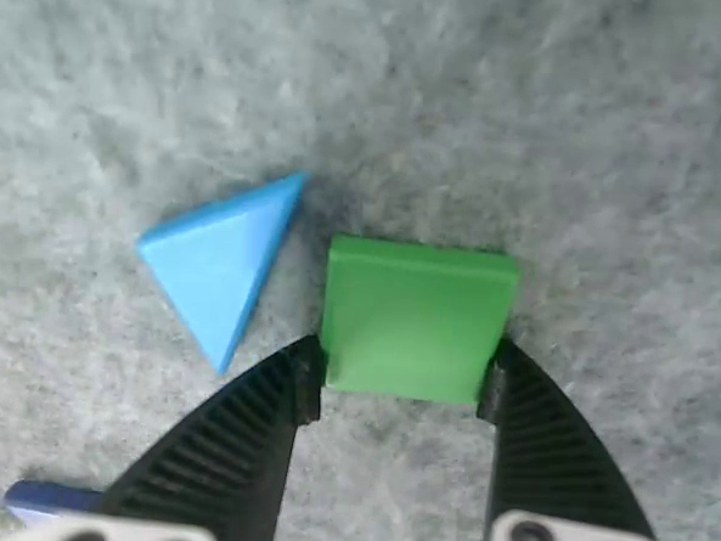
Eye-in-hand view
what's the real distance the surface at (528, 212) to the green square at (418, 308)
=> Somewhere around 2.6 centimeters.
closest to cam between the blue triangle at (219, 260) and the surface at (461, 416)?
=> The blue triangle at (219, 260), I think.
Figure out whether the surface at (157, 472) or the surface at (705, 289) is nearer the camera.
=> Should be the surface at (157, 472).
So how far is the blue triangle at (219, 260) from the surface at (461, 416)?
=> Around 6.5 centimeters, point to point.
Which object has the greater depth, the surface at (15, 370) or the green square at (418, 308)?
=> That's the surface at (15, 370).
